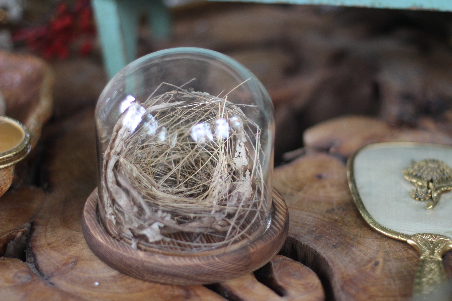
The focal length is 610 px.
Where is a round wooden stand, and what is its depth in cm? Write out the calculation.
Pixel: (185, 264)
Opposite edges: (92, 251), (277, 251)
Span in pixels = 277 - 92 = 185 px
True span ≈ 10.8 cm
Distance = focal length * true span / span in pixels = 610 * 10.8 / 185 = 35.6 cm
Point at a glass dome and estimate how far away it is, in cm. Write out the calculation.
Pixel: (186, 152)
Opposite edges: (182, 48), (187, 250)
Span in pixels = sqrt((187 - 182)^2 + (250 - 48)^2) = 202 px
True span ≈ 13.3 cm
Distance = focal length * true span / span in pixels = 610 * 13.3 / 202 = 40.2 cm
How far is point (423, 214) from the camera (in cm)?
40.9
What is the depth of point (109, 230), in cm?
37.5
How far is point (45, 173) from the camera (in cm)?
46.7
